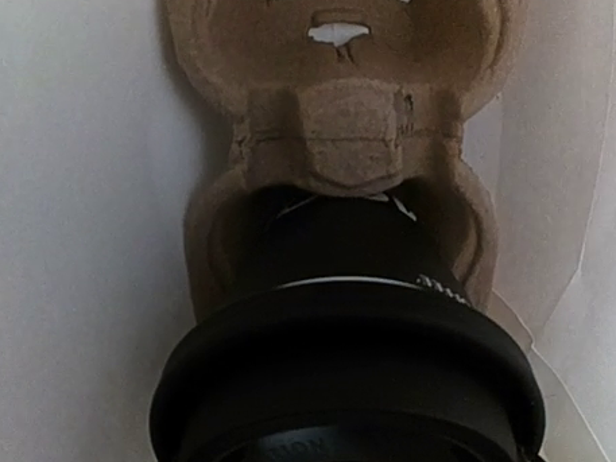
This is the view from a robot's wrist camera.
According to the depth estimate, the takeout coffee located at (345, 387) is 6.6 centimetres from the camera.
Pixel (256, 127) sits 13.0 centimetres from the camera.
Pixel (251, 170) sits 13.0 centimetres from the camera.
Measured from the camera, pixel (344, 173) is 12.4 centimetres away.
